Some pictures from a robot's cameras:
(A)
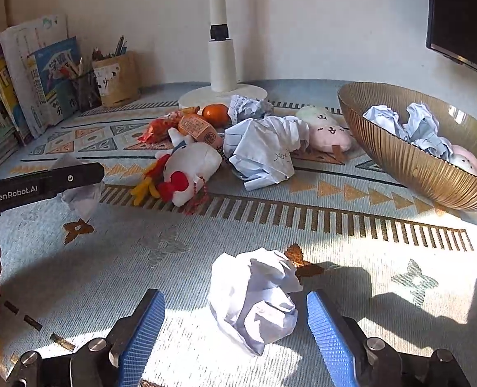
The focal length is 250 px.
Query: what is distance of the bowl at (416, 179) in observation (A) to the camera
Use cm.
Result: 18.1 cm
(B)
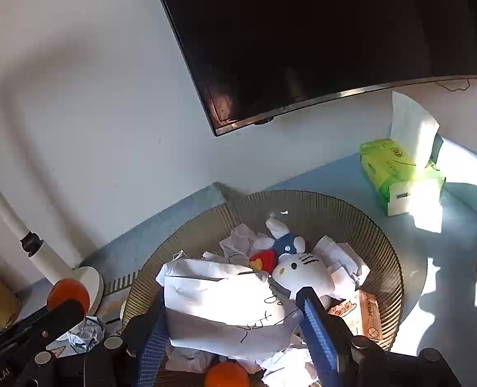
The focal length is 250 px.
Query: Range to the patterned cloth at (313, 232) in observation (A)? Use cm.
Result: 19.6 cm
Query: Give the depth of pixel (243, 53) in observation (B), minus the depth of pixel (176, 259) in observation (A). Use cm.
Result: 7.6 cm
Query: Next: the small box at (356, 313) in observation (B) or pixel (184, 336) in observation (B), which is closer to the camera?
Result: Pixel (184, 336) in observation (B)
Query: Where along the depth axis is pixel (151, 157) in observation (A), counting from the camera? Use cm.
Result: 30.5 cm
